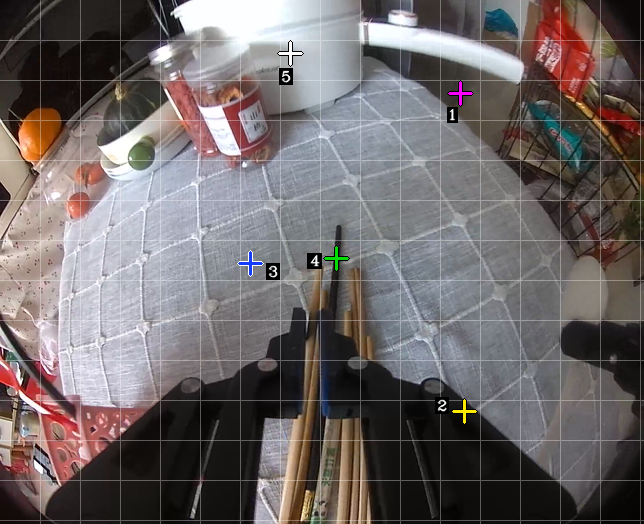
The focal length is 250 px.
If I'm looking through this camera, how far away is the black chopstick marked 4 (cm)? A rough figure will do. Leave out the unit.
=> 18
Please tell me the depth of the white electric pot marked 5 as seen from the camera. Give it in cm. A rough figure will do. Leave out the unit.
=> 18
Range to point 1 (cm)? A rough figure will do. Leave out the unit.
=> 75
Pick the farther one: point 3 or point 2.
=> point 3
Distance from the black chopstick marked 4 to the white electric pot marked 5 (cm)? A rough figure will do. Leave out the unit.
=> 20
